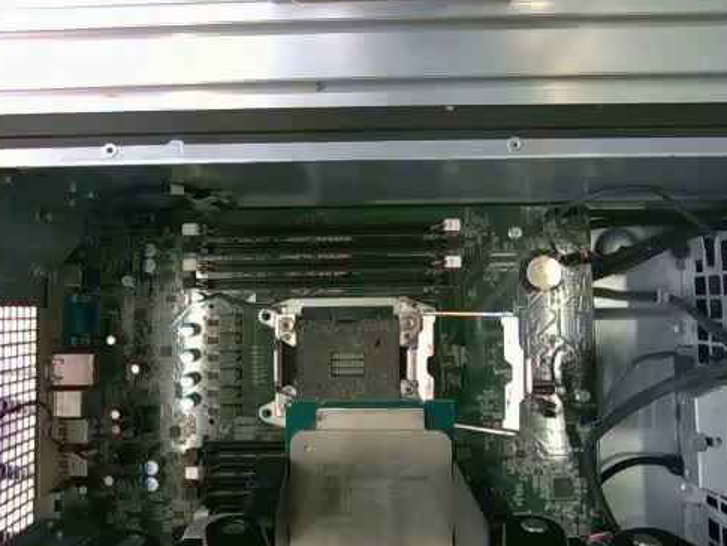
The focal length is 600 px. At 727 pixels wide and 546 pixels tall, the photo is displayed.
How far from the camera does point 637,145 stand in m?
0.204

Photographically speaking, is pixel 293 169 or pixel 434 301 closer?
pixel 293 169

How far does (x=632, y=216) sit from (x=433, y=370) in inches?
6.09

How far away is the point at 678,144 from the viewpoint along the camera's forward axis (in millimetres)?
204

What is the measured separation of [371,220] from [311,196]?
1.64 inches

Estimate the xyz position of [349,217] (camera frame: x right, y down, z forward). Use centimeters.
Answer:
(-0.8, -3.2, 34.7)

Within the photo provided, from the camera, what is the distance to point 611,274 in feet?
1.192

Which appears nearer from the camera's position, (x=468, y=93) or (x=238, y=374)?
(x=238, y=374)

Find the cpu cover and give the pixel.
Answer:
[515, 368]

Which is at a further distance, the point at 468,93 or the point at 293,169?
the point at 468,93

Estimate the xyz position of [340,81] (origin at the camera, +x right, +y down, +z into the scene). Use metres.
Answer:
(-0.015, -0.124, 0.380)

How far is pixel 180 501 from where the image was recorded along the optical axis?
33.7 centimetres

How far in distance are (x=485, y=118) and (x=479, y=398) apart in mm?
192

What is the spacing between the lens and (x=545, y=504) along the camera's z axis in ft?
1.129

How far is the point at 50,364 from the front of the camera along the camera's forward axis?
12.19 inches

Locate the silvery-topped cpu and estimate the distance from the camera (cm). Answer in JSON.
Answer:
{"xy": [370, 503], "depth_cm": 15.8}

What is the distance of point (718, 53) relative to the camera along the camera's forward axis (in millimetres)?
379

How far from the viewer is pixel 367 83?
37.9cm

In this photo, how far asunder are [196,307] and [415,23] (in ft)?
0.746
